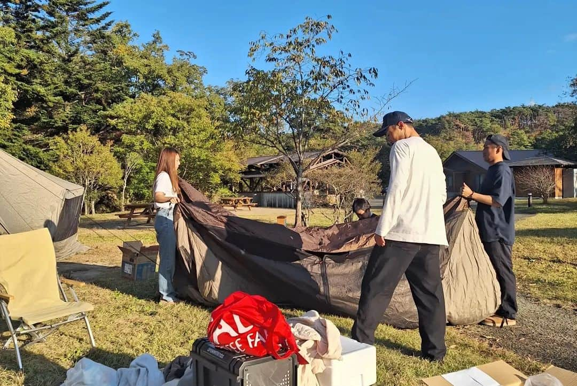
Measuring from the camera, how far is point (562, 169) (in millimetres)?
30906

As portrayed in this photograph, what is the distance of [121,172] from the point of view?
70.4 ft

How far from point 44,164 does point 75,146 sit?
14.9ft

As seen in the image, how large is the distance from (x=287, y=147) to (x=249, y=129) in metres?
1.70

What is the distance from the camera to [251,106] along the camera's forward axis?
8.52 meters

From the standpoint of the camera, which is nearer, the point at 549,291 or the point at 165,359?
the point at 165,359

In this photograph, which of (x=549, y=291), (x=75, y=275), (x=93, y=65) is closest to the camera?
(x=549, y=291)

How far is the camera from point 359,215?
17.7 ft

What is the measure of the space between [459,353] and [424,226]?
44.3 inches

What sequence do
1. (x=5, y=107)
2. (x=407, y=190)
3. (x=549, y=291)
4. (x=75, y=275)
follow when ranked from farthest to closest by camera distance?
(x=5, y=107) → (x=75, y=275) → (x=549, y=291) → (x=407, y=190)

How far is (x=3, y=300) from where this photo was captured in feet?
11.3

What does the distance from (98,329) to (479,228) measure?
3.64 metres

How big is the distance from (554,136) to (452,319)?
114 ft

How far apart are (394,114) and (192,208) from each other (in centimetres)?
238

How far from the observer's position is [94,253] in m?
8.79

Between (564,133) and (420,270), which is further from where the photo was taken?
(564,133)

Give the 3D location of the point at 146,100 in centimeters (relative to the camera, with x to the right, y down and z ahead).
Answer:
(-665, -433, 2034)

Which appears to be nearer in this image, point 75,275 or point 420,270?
point 420,270

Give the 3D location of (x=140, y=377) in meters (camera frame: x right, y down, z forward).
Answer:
(-0.88, 1.09, 2.57)

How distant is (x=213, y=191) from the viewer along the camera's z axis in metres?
20.3

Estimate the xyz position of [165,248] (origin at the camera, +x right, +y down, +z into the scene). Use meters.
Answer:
(-1.32, 0.60, 4.68)

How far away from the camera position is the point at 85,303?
11.8ft

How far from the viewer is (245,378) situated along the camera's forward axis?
182cm
